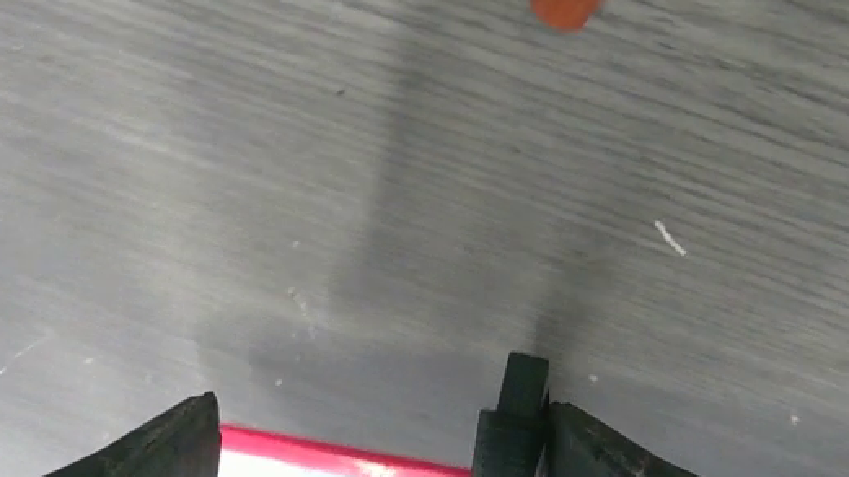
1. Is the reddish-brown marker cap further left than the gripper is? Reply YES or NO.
NO.
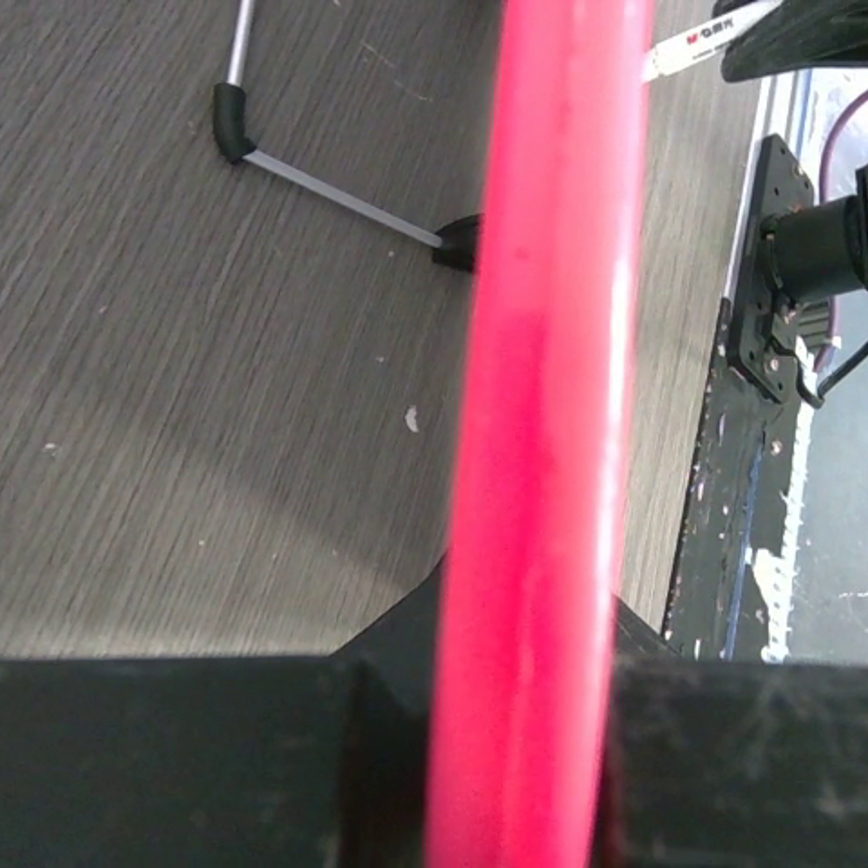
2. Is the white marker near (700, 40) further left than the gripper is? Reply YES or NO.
NO.
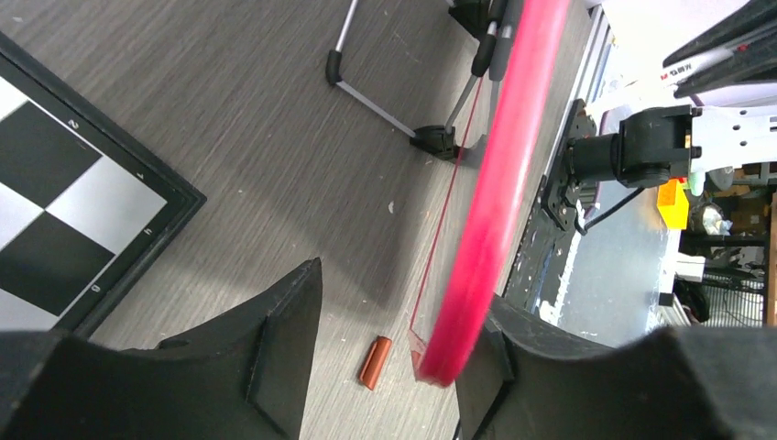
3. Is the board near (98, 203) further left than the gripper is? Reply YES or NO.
YES.
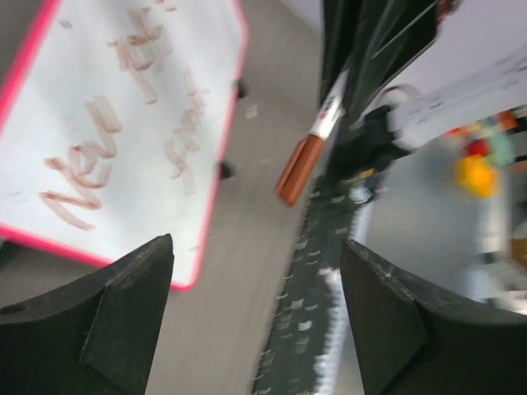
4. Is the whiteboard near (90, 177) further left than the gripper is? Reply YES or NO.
YES.
